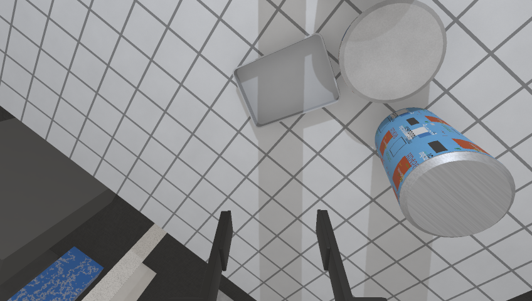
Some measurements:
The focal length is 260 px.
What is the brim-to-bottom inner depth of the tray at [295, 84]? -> 1.1cm
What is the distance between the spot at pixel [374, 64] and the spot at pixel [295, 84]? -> 8.3cm
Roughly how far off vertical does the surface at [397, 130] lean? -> 0 deg
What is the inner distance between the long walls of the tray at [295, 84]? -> 6.8cm
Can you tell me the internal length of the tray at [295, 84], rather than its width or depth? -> 9.6cm
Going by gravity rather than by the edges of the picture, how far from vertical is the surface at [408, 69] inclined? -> 90 deg
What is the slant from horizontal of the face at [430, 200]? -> 0 deg
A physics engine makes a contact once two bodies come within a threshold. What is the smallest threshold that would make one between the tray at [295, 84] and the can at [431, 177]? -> 5.1cm
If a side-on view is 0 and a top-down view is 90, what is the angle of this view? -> 64 deg
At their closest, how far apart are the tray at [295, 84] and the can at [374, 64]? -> 0.7cm
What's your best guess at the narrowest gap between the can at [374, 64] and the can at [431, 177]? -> 1.6cm
